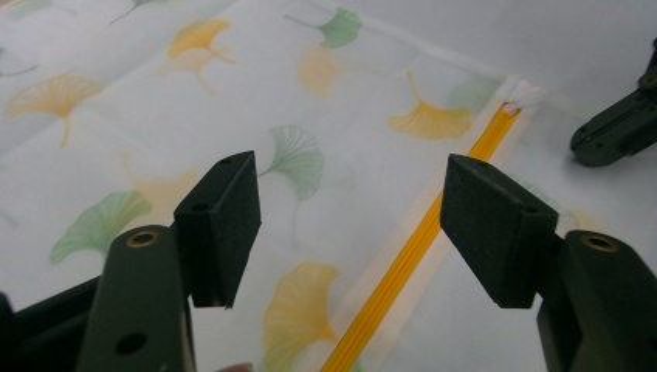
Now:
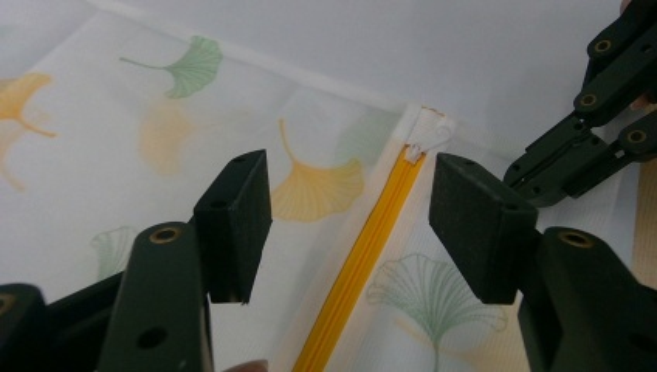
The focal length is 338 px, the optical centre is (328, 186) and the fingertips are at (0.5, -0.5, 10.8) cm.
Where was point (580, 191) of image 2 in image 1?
[636, 149]
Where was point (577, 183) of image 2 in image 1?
[633, 143]
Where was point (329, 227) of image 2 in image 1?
[444, 146]
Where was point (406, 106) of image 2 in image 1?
[507, 76]
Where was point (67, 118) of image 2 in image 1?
[244, 52]
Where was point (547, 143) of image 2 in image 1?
[612, 112]
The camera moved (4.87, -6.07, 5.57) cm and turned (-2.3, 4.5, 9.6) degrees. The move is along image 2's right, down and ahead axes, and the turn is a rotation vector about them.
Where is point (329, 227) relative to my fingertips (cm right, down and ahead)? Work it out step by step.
Match in image 1: (444, 146)
Lens distortion: small
With the camera's turn undone = (444, 146) rotated by (2.3, -4.5, -9.6) degrees = (407, 117)
Disparity in y = 117 - 227 = -110 px
Pixels from centre = 117 - 186 = -69 px
Depth = (focal length × move down - pixels from centre × move ahead) / disparity = (338 × (-6.07) - (-69) × 5.57) / (-110) = (-2051.66 - (-384.33)) / (-110) = -1667.33 / (-110) = 15.2 cm
Right of the camera = (x - centre x) × depth / focal length = (329 - 328) × 15.2 / 338 = 0.0 cm
Down from the camera = (y - centre y) × depth / focal length = (227 - 186) × 15.2 / 338 = 1.8 cm
Offset = (right, down, depth) - fingertips = (0.0, 1.8, 15.2) - (0.5, -0.5, 10.8) = (-0.5, 2.3, 4.4) cm
Would closing now pinch that exact spot? no
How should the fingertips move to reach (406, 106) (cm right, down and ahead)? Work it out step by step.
Match in image 1: (507, 76)
Lens distortion: small
With the camera's turn undone = (507, 76) rotated by (2.3, -4.5, -9.6) degrees = (456, 39)
Disparity in y = 39 - 106 = -67 px
Pixels from centre = 39 - 186 = -147 px
Depth = (focal length × move down - pixels from centre × move ahead) / disparity = (338 × (-6.07) - (-147) × 5.57) / (-67) = (-2051.66 - (-818.79)) / (-67) = -1232.87 / (-67) = 18.4 cm
Right of the camera = (x - centre x) × depth / focal length = (406 - 328) × 18.4 / 338 = 4.2 cm
Down from the camera = (y - centre y) × depth / focal length = (106 - 186) × 18.4 / 338 = -4.4 cm
Offset = (right, down, depth) - fingertips = (4.2, -4.4, 18.4) - (0.5, -0.5, 10.8) = (3.7, -3.9, 7.6) cm
Would closing now pinch that exact spot? no
